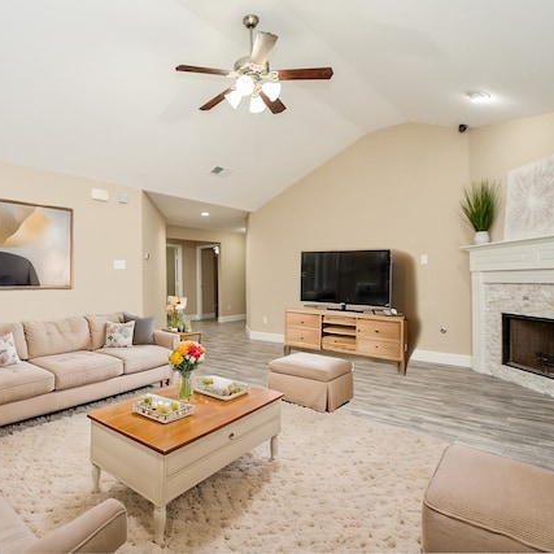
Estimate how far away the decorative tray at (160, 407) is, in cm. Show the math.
Edge pixels: (135, 401), (192, 414)
Physical size ≈ 35.3 cm
Apparent size = √((192 − 135)² + (414 − 401)²) = 58 px
Focal length ≈ 370 px
Depth = focal length × physical size / apparent size = 370 × 35.3 / 58 = 225.2 cm
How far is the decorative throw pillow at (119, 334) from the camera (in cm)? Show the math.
Edge pixels: (104, 334), (133, 334)
Physical size ≈ 32.3 cm
Apparent size = 133 − 104 = 29 px
Depth = focal length × physical size / apparent size = 370 × 32.3 / 29 = 412.1 cm
